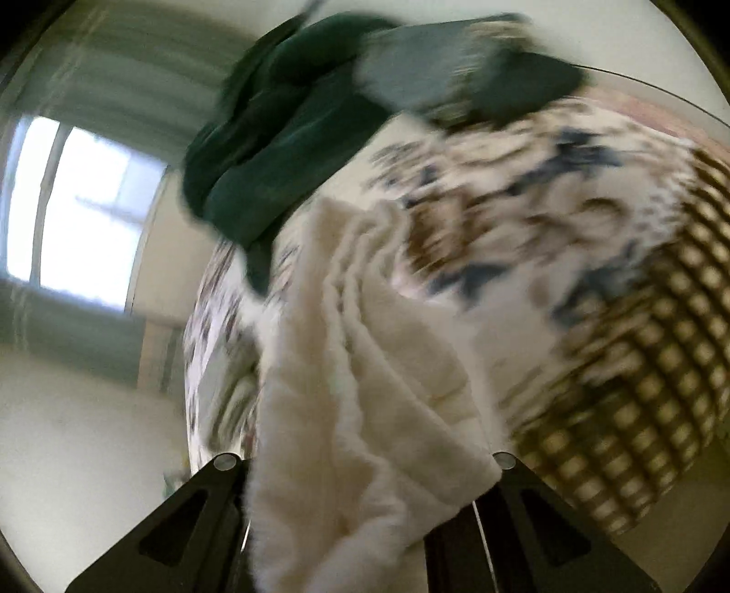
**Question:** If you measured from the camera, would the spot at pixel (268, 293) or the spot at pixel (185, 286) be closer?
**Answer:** The spot at pixel (268, 293)

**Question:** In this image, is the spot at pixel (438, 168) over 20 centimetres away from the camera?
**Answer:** Yes

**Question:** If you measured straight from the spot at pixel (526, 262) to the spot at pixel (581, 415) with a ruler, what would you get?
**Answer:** Around 18.0 centimetres

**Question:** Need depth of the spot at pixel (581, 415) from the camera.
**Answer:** Around 19.1 centimetres

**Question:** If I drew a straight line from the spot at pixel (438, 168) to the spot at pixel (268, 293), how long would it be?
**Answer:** Around 58.1 centimetres

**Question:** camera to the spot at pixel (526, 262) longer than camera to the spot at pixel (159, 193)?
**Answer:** No

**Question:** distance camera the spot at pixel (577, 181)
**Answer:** Around 24.0 centimetres

